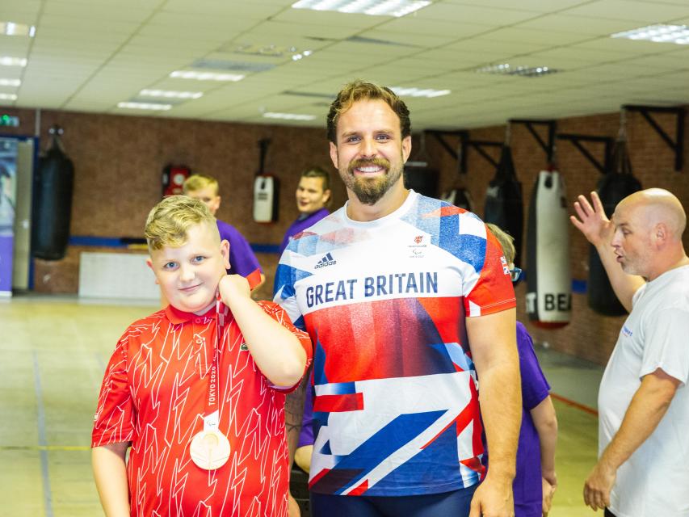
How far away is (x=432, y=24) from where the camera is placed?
18.9 ft

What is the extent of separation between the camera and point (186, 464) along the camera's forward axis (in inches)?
72.9

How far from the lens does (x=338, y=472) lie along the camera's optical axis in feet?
6.56

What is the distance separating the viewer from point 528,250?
985cm

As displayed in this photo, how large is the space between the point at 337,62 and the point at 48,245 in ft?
25.4

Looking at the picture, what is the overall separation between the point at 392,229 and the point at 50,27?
535 cm

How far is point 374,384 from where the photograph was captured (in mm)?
1955

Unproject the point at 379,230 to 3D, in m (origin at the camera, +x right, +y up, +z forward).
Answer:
(0.08, 0.06, 2.05)

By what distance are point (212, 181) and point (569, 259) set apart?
5673 mm

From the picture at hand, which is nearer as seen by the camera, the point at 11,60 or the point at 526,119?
the point at 11,60

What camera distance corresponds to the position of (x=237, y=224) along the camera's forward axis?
49.7 feet

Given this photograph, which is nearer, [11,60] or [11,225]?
[11,60]

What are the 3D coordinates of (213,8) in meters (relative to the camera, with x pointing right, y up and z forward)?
(-0.81, 1.55, 5.60)

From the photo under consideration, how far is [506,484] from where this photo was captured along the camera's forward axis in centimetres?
190

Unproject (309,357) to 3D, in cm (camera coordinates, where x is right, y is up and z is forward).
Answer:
(-8, -22, 196)

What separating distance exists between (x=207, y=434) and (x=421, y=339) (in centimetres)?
49

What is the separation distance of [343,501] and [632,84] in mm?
6786

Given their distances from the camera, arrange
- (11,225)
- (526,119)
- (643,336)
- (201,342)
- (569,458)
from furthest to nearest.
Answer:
1. (11,225)
2. (526,119)
3. (569,458)
4. (643,336)
5. (201,342)

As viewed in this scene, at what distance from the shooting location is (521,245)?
1120cm

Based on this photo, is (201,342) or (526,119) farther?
(526,119)

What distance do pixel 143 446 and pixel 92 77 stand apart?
8256 mm

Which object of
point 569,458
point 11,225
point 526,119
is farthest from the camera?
point 11,225

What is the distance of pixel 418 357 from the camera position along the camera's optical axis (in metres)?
1.94
